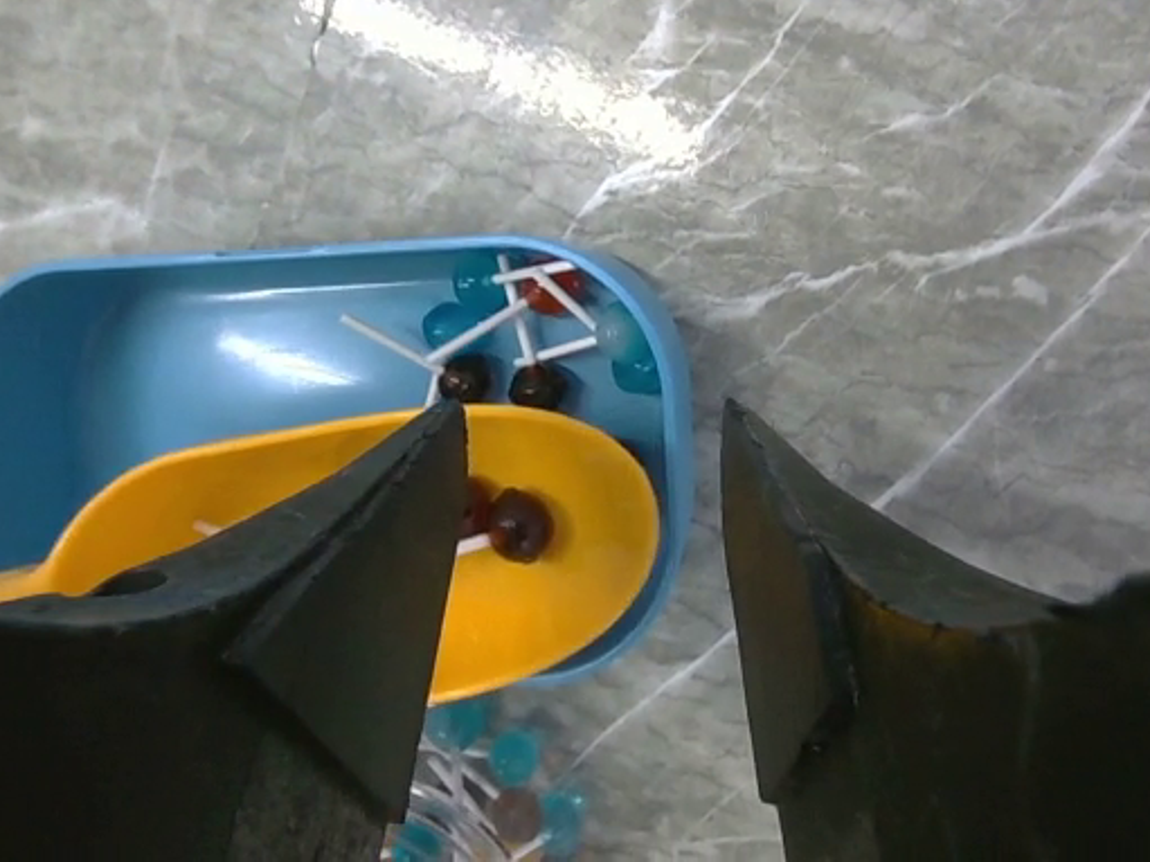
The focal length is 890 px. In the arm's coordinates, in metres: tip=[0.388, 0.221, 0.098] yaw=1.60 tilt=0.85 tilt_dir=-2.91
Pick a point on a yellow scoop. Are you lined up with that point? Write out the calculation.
Yellow scoop: at (520, 615)
Where the gripper would land if lowered vertically: (663, 377)
Error right in the picture ≈ -0.021 m
Error up in the picture ≈ -0.044 m
Picture right, in the arm's axes = (cos(yaw), sin(yaw)) = (cos(1.60), sin(1.60)) = (-0.029, 1.000)
Picture up, in the arm's axes = (-sin(yaw), cos(yaw)) = (-1.000, -0.029)
Move = error right × picture right + error up × picture up = -0.021 × (-0.029, 1.000) + (-0.044) × (-1.000, -0.029) = (0.045, -0.020) m
Target = tip + move = (0.388, 0.221) + (0.045, -0.020) = (0.433, 0.201) m
Length of the move = √(0.045² + (-0.020)²) = 0.049 m
Lined up (within 0.02 m)? 0.049 ≥ 0.02, so no
